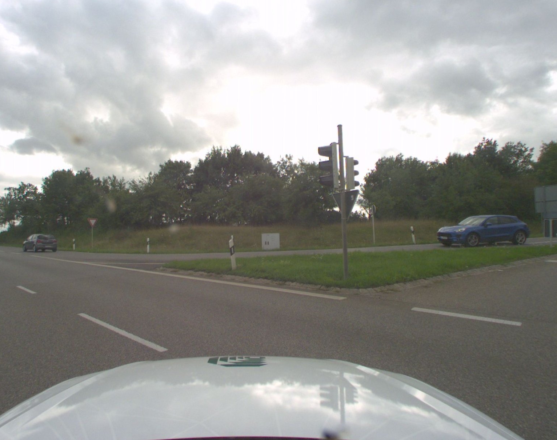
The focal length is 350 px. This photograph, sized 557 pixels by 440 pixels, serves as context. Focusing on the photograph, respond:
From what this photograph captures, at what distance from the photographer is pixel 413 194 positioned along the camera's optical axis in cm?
4503

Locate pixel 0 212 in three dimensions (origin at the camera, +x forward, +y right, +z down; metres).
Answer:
(54.26, -47.62, -1.21)

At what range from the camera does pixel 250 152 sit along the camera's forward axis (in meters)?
56.8

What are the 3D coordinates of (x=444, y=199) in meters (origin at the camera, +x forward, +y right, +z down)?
(35.78, 15.24, -1.90)

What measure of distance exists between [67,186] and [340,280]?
49.8m

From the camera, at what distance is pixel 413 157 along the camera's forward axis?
170 ft

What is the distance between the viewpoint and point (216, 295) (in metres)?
7.68

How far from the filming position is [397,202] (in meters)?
43.4

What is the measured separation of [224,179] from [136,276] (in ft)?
131

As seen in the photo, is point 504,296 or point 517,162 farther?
point 517,162

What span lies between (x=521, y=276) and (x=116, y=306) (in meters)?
9.91

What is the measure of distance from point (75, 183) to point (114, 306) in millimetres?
52454

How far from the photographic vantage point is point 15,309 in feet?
20.9

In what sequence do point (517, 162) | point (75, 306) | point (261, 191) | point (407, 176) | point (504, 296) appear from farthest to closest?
1. point (517, 162)
2. point (407, 176)
3. point (261, 191)
4. point (504, 296)
5. point (75, 306)

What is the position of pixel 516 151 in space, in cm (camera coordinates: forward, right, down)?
(5333, 3194, -921)

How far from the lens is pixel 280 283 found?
905 cm

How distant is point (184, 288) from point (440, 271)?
6858mm

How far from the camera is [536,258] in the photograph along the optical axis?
44.2 ft

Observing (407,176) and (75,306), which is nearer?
(75,306)

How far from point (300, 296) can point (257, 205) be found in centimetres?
2957

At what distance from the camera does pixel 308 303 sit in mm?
6900

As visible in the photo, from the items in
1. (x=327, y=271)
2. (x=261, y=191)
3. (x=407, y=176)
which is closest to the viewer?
(x=327, y=271)

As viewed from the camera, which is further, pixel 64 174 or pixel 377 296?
pixel 64 174
